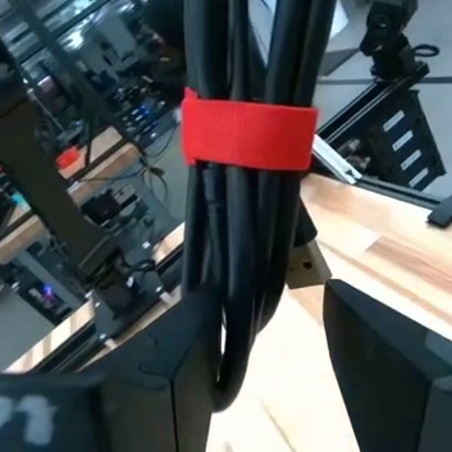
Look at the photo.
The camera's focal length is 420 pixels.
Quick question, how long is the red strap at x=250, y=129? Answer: Roughly 2.9 cm.
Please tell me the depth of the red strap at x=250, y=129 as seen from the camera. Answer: 8.4 cm or so.
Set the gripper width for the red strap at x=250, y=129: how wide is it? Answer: It measures about 1.3 cm.
